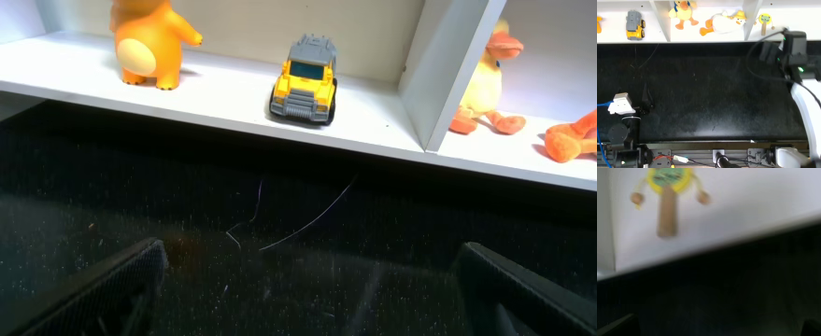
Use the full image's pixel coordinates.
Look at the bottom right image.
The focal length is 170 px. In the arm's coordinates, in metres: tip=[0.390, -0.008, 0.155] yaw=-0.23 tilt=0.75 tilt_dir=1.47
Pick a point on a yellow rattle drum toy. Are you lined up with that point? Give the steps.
Yellow rattle drum toy: at (666, 189)
Going straight down, the gripper lands at: (736, 313)
Offset right in the picture ≈ -0.072 m
Offset up in the picture ≈ 0.134 m
Picture right, in the arm's axes = (cos(yaw), sin(yaw)) = (cos(-0.23), sin(-0.23)) = (0.974, -0.228)
Picture up, in the arm's axes = (-sin(yaw), cos(yaw)) = (0.228, 0.974)
Move = offset right × picture right + offset up × picture up = -0.072 × (0.974, -0.228) + 0.134 × (0.228, 0.974) = (-0.040, 0.147) m
New position = tip + move = (0.390, -0.008) + (-0.040, 0.147) = (0.350, 0.139) m
Length of the move = √((-0.040)² + 0.147²) = 0.152 m
Lined up (within 0.02 m)? 0.152 ≥ 0.02, so no
